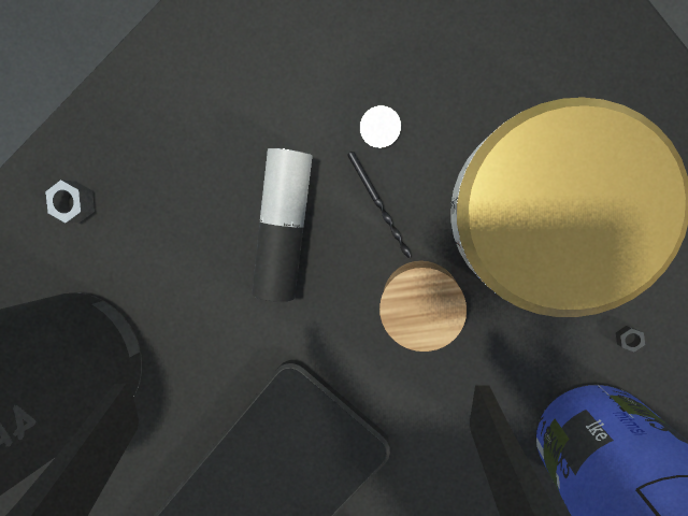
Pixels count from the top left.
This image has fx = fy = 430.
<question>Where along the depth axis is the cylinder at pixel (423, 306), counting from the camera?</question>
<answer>about 18.5 cm</answer>
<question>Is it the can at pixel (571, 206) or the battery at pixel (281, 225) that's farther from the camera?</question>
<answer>the battery</answer>
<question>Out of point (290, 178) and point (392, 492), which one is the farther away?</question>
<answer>point (392, 492)</answer>
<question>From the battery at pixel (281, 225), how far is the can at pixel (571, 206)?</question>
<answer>about 12.0 cm</answer>
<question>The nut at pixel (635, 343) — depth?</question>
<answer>about 19.5 cm</answer>
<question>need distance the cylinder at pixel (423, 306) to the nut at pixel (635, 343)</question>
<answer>about 10.1 cm</answer>
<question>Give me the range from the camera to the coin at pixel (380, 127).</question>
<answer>about 20.2 cm</answer>
